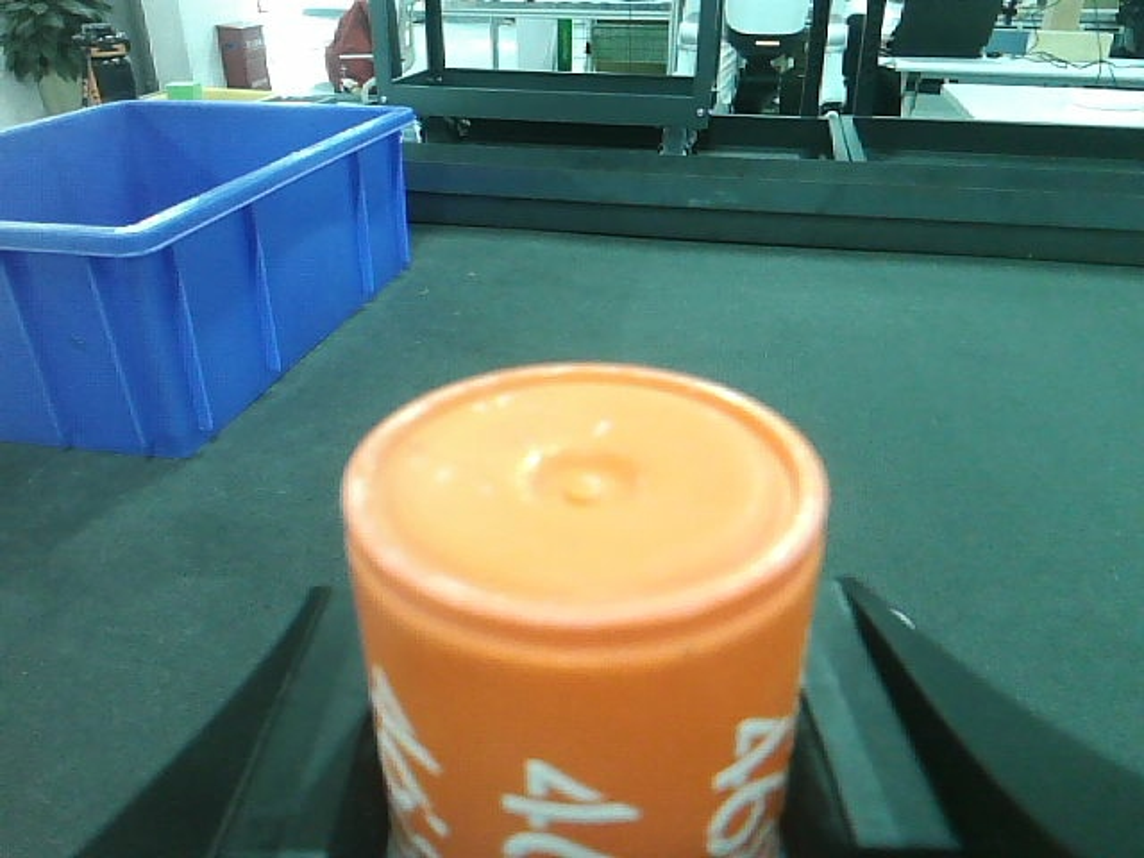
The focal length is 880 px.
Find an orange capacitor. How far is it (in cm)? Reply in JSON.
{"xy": [585, 592], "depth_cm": 7.1}
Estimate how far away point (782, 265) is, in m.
0.980
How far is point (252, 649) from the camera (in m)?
0.458
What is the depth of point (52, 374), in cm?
60.3
